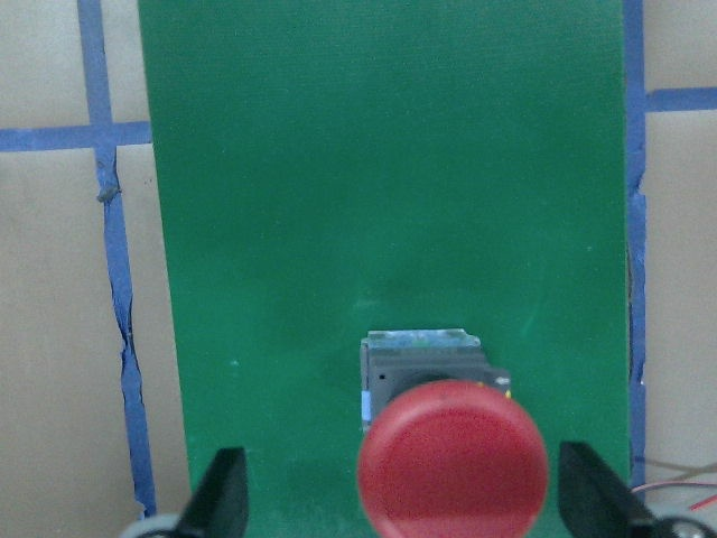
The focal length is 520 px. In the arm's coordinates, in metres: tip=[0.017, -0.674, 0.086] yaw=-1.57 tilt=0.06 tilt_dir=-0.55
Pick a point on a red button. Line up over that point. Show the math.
Red button: at (454, 460)
Spot straight below the gripper: (399, 456)
Offset right in the image ≈ 0.011 m
Offset up in the image ≈ 0.013 m
Image right, in the arm's axes = (cos(yaw), sin(yaw)) = (cos(-1.57), sin(-1.57)) = (0.001, -1.000)
Image up, in the arm's axes = (-sin(yaw), cos(yaw)) = (1.000, 0.001)
Move = offset right * image right + offset up * image up = 0.011 * (0.001, -1.000) + 0.013 * (1.000, 0.001) = (0.013, -0.011) m
Goal = tip + move = (0.017, -0.674) + (0.013, -0.011) = (0.030, -0.685) m
Distance to move = sqrt(0.013^2 + (-0.011)^2) = 0.017 m
Already lined up (within 0.02 m)? 0.017 < 0.02, so yes
